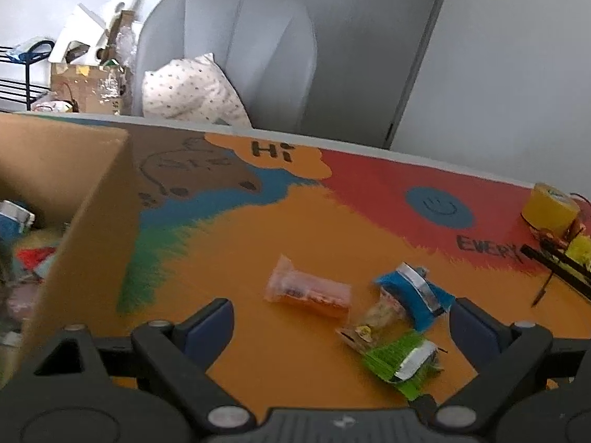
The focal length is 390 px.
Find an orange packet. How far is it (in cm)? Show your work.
Location: (309, 291)
Opposite edges: (269, 276), (352, 299)
Apparent size = sqrt((352 - 269)**2 + (299 - 276)**2) = 86 px
Real size ~ 6.3 cm
Distance from the camera = focal length * real size / apparent size = 390 * 6.3 / 86 = 28.6 cm
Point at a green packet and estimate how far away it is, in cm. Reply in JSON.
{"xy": [402, 361], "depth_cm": 23.8}
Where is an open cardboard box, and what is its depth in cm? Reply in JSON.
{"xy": [81, 222], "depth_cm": 15.3}
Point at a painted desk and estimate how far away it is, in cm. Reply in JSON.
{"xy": [295, 222], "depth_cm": 36.8}
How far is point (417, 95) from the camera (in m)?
1.91
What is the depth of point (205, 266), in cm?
28.6
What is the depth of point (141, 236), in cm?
29.1
